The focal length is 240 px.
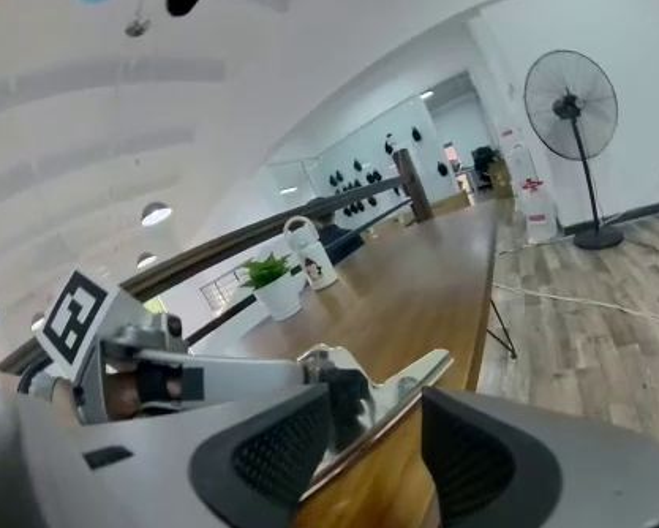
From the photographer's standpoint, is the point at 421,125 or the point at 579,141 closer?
the point at 579,141

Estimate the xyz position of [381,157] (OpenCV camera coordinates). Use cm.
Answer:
(93.8, -203.9, 421.9)

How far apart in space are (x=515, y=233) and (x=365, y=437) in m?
2.856

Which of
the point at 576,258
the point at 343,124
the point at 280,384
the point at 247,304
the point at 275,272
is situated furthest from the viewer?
the point at 343,124

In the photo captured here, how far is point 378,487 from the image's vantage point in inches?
4.87

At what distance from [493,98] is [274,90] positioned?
10.216 feet

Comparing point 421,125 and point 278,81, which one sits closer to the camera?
point 278,81

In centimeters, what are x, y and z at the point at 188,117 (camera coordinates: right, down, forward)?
(-250.1, -247.2, 356.5)

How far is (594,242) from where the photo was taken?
1.091 metres

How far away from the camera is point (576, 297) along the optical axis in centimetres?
89.4

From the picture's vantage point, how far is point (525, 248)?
1.708 m

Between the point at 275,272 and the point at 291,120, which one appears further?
the point at 291,120

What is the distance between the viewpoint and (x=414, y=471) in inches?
4.78

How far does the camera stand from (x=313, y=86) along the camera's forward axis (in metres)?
2.384

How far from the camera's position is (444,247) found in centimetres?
51.7

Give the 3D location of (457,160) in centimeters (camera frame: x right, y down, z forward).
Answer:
(380.5, -323.4, 625.0)

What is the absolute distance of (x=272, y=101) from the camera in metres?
2.800

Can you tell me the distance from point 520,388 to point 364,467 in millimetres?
1018

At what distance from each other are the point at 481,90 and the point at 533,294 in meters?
3.371

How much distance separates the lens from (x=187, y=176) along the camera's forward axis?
476.7 centimetres

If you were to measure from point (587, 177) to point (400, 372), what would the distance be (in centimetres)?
212.0

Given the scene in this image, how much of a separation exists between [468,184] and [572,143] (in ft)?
18.834

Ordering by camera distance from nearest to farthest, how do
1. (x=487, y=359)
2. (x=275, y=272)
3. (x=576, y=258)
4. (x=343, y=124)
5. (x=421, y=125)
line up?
1. (x=275, y=272)
2. (x=487, y=359)
3. (x=576, y=258)
4. (x=421, y=125)
5. (x=343, y=124)
